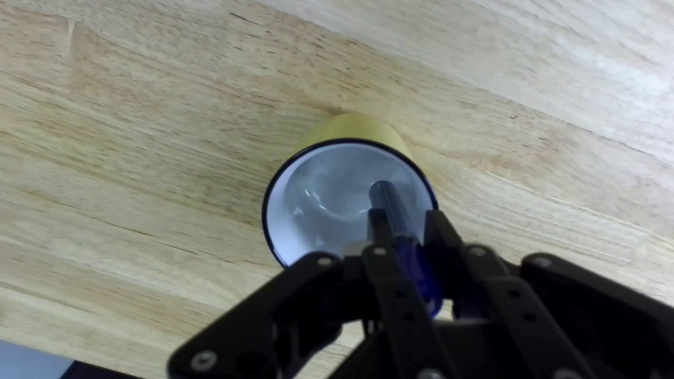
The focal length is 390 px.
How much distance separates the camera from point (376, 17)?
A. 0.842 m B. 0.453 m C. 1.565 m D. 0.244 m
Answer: D
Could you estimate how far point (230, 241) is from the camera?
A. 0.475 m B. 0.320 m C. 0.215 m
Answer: B
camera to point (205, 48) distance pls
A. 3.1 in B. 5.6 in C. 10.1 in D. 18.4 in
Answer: C
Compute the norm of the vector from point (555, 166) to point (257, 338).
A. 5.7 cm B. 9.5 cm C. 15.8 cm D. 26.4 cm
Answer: D
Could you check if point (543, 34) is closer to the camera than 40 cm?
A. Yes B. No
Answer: A
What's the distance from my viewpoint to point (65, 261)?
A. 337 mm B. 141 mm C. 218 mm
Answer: A
